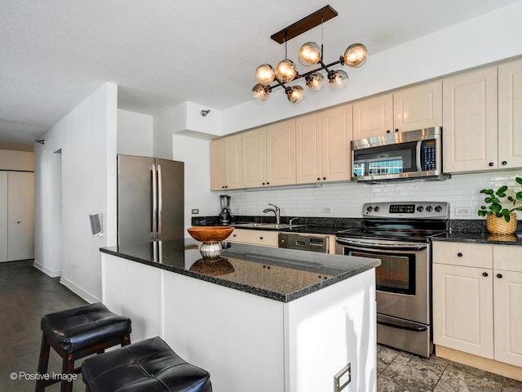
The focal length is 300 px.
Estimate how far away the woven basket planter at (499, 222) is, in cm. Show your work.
Endpoints: (486, 223), (517, 223)
True size ≈ 24.3 cm
Size in pixels = 517 - 486 = 31 px
Distance from the camera = focal length · true size / size in pixels = 300 · 24.3 / 31 = 235.2 cm
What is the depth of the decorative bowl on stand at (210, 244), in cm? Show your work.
Endpoints: (187, 228), (234, 228)
True size ≈ 26.9 cm
Size in pixels = 234 - 187 = 47 px
Distance from the camera = focal length · true size / size in pixels = 300 · 26.9 / 47 = 171.7 cm
